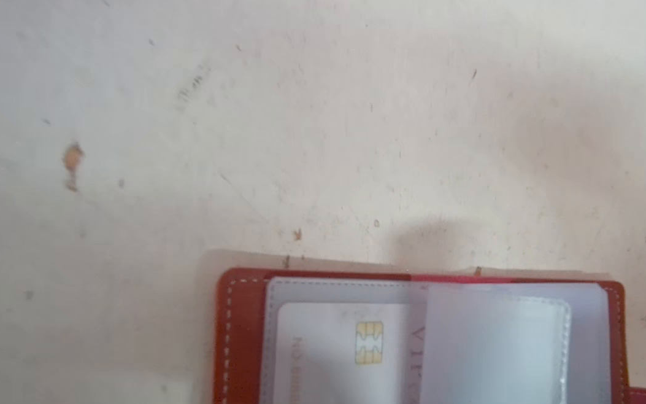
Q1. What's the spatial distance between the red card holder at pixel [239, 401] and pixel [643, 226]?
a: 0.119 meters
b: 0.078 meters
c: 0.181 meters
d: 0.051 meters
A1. c: 0.181 meters

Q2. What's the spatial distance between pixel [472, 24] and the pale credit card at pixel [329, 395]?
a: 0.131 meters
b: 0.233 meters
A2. a: 0.131 meters

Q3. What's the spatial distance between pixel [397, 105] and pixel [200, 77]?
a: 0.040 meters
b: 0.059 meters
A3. b: 0.059 meters

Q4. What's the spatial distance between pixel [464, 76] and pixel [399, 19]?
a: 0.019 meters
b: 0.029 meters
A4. b: 0.029 meters

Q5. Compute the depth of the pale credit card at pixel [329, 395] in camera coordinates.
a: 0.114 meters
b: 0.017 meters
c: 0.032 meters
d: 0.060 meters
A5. a: 0.114 meters

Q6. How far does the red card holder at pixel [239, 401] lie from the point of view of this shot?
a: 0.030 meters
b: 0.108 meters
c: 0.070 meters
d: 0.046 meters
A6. b: 0.108 meters

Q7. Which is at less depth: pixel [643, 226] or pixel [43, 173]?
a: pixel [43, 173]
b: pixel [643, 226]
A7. a: pixel [43, 173]

